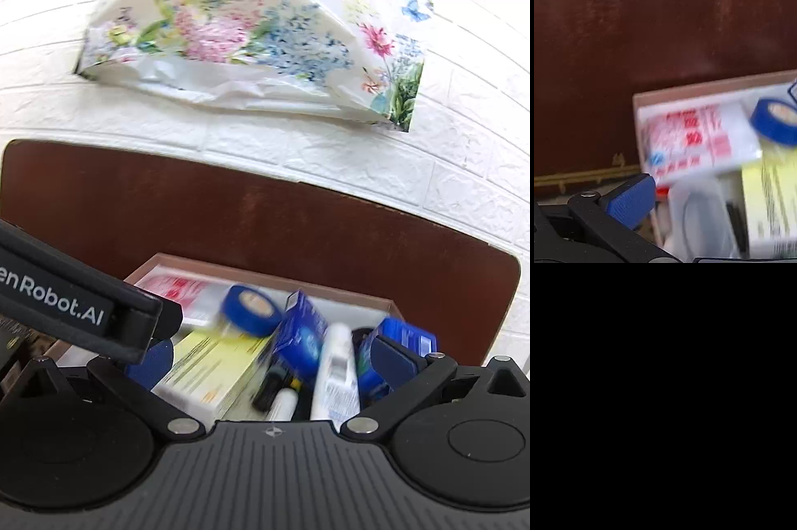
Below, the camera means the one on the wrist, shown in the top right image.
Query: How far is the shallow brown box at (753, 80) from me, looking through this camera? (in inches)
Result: 12.9 inches
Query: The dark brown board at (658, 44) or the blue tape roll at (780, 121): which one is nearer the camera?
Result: The blue tape roll
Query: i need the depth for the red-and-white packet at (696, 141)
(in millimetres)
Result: 271 millimetres
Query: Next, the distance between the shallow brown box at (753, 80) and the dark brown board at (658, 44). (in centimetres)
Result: 11.3 centimetres
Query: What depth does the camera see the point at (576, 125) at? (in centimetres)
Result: 34.3 centimetres
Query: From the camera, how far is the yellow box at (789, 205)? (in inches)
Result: 8.6 inches
